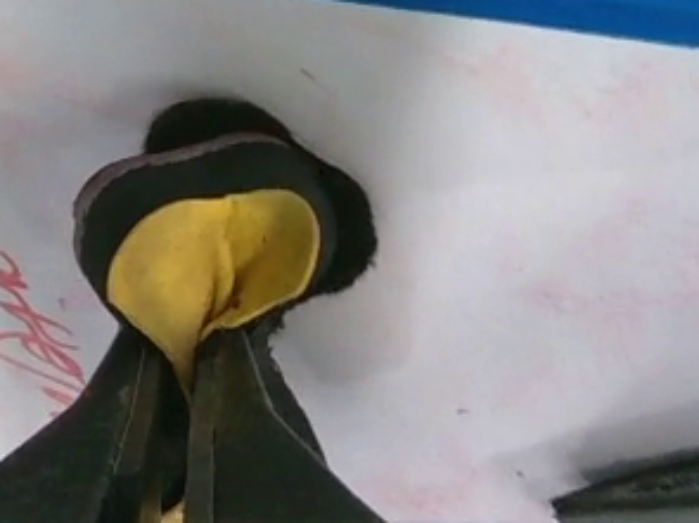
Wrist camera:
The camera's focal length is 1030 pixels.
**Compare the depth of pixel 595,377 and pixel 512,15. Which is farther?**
pixel 595,377

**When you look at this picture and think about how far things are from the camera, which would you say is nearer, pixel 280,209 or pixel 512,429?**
pixel 280,209

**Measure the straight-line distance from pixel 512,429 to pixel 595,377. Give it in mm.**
21 mm

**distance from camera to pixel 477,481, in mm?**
181 mm

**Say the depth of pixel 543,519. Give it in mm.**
176 mm

